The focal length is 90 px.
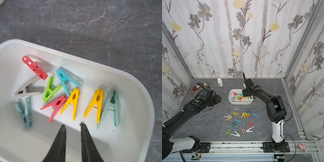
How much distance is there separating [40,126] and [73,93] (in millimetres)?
95

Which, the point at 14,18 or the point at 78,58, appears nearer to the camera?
the point at 78,58

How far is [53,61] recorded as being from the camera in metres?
0.159

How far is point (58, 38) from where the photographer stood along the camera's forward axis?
195mm

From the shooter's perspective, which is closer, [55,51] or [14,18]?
[55,51]

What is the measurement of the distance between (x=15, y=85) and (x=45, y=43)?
0.107m

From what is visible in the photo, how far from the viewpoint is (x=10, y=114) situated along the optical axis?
0.576 feet

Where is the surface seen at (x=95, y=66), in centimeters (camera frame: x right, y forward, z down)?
(1.8, 11.8, -1.7)

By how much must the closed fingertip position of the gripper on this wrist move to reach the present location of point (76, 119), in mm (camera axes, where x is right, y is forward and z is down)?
(1, 81, 21)

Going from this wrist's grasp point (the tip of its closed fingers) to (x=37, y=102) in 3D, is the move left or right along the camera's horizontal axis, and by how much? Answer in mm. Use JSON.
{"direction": "left", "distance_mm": 83}

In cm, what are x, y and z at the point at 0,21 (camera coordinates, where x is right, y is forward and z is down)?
(-20.6, 20.9, -14.3)

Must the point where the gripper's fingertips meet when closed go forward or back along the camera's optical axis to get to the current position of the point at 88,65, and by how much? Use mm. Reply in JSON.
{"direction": "forward", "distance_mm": 26}

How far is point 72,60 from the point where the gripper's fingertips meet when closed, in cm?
7.8

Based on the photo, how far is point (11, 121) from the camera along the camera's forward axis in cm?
17.3

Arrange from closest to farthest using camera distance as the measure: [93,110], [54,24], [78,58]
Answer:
[78,58] → [93,110] → [54,24]

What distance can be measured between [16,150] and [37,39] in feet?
0.665

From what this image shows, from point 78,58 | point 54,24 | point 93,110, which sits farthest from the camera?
point 54,24

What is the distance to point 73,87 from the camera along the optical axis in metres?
0.180

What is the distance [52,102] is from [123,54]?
15.9 cm

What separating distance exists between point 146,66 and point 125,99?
7.1 cm

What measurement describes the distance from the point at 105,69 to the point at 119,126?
0.109m

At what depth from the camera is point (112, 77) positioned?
0.428 ft

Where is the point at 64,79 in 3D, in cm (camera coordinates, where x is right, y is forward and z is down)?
(-3.2, 17.2, -0.2)

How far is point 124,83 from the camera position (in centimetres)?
13.3

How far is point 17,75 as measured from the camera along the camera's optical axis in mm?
181

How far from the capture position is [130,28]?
186mm
